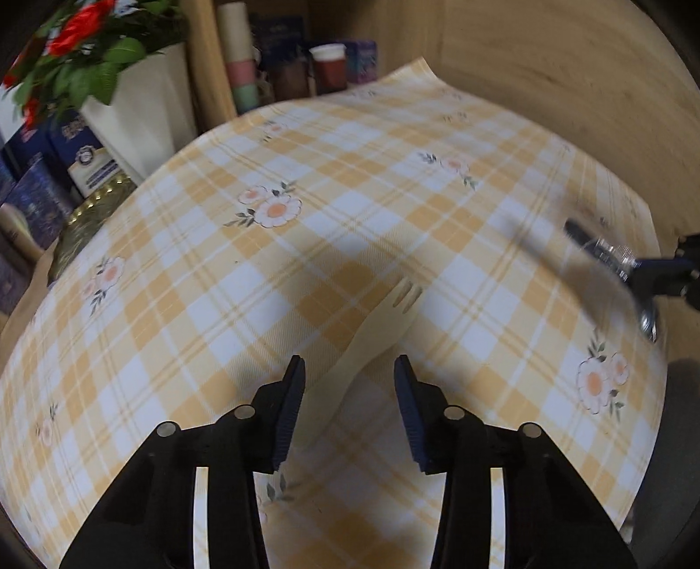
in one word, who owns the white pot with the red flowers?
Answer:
unknown
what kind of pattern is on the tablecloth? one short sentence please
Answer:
it has a yellow and white plaid pattern with small flowers and leaves.
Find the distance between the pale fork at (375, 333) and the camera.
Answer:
The pale fork at (375, 333) sits about 147 mm away.
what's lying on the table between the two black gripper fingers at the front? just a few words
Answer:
a pale fork
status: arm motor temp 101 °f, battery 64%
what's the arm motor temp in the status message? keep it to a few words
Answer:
101 °f
